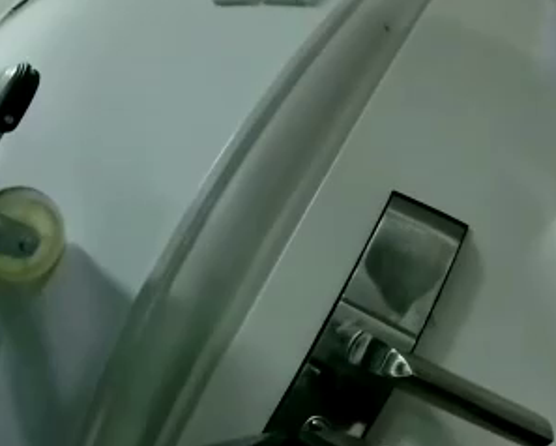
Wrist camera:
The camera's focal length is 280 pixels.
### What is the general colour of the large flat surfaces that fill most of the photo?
The large flat surfaces are a pale greyish white.

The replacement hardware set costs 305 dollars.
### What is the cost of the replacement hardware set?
305 dollars

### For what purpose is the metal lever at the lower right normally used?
Opening a door

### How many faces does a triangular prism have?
A triangular prism has five faces.

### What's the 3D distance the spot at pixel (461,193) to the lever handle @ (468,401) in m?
About 0.170 meters apart.

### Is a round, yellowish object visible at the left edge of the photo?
Yes, it is.

